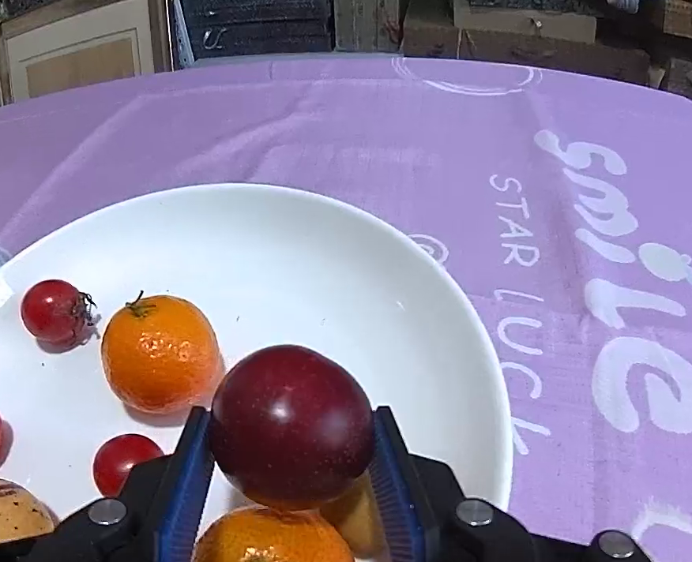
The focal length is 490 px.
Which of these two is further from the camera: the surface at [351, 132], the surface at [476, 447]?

The surface at [351, 132], it's more distant.

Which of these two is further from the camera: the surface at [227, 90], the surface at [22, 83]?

The surface at [22, 83], it's more distant.

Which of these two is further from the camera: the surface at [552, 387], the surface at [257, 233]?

The surface at [257, 233], it's more distant.

